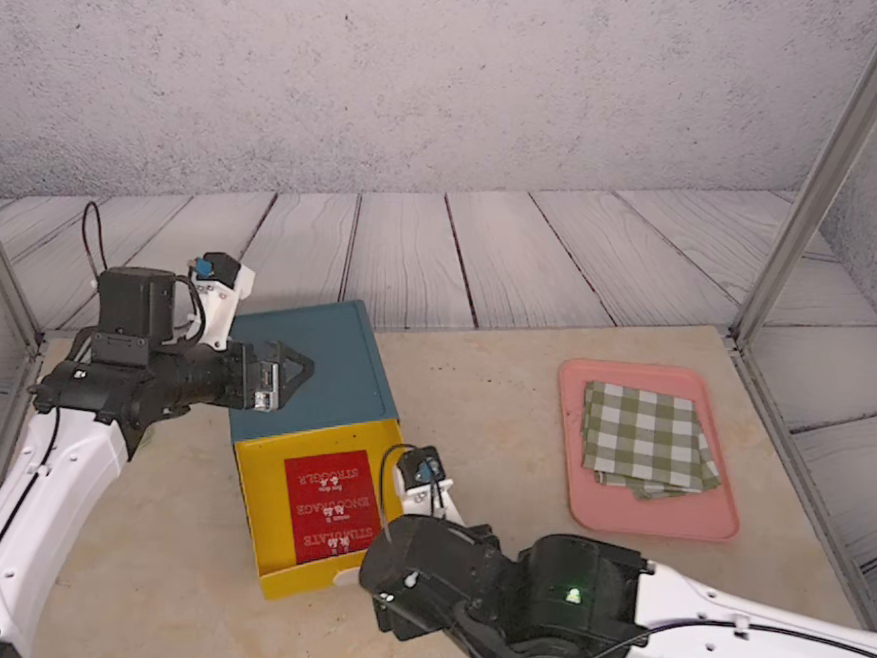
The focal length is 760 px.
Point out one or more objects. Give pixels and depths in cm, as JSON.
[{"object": "green checkered cloth", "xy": [646, 443], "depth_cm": 107.5}]
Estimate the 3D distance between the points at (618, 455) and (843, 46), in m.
0.575
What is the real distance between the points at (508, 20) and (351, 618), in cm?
74.4
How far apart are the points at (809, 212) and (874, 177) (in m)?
0.102
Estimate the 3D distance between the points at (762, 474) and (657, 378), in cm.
20.4
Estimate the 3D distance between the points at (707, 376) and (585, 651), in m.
0.854
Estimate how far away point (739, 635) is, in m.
0.434
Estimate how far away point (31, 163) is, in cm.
103.8
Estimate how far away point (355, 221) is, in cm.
112.1
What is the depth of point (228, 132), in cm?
101.0
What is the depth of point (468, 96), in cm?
97.3
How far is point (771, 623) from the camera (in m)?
0.438
